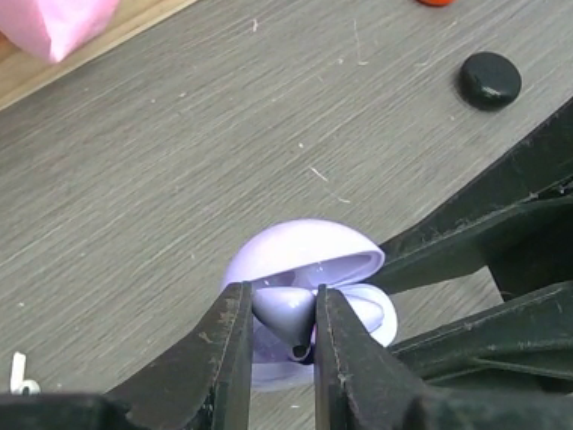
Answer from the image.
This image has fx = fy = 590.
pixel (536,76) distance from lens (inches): 19.3
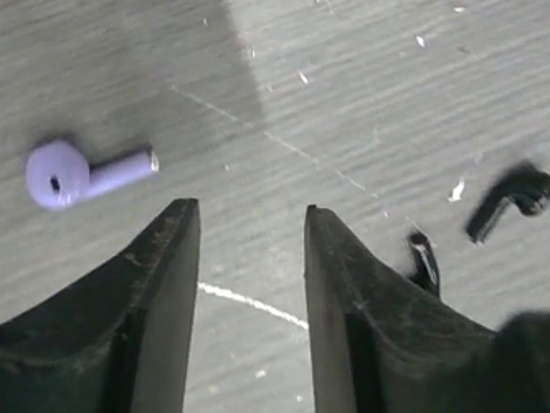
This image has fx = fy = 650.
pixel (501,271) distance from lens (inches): 9.5
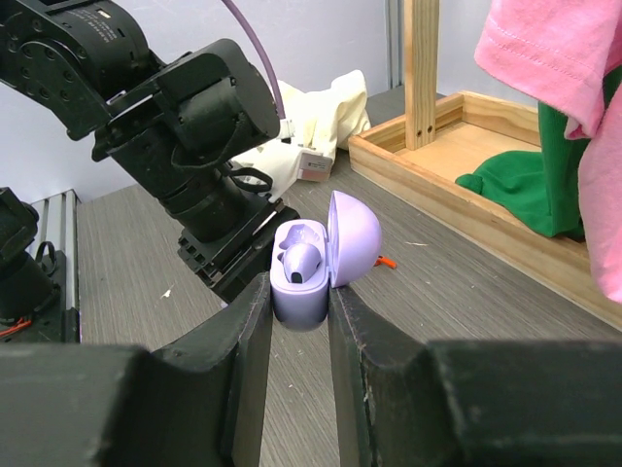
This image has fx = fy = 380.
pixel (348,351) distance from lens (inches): 3.1
